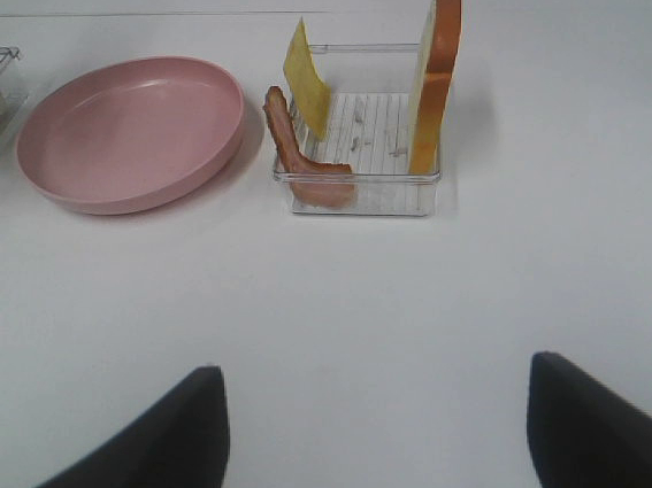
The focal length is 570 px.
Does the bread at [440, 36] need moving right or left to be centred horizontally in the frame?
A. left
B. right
A. left
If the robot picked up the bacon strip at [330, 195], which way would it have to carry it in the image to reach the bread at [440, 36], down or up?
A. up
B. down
A. up
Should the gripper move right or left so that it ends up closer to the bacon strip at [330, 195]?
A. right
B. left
B. left
